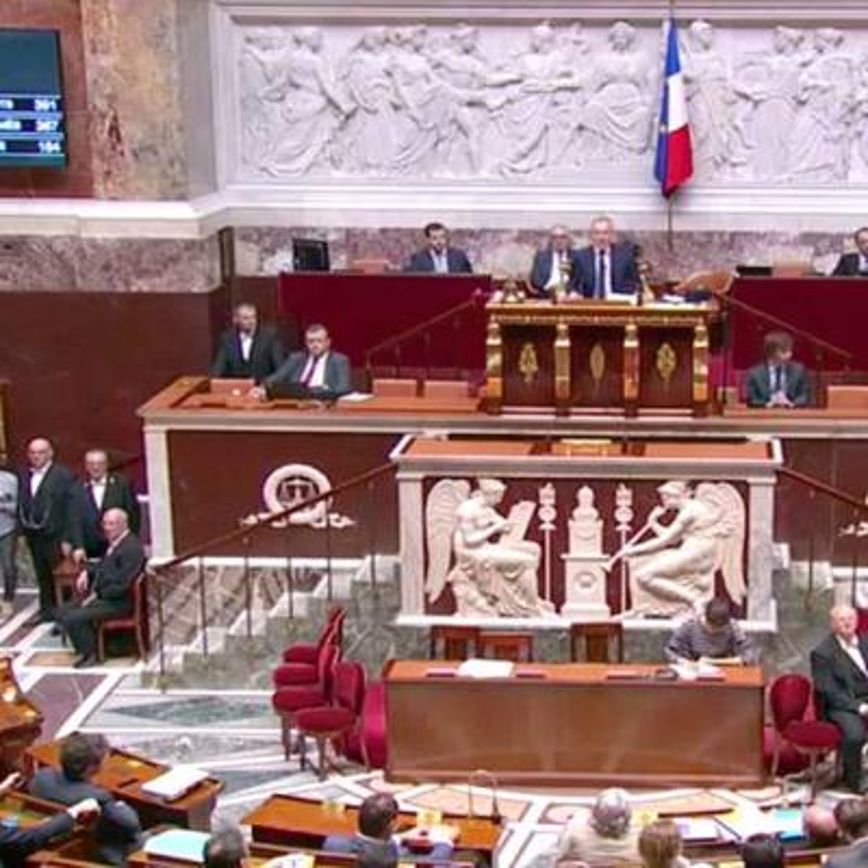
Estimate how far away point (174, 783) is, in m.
9.891
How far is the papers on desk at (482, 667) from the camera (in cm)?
1134.4
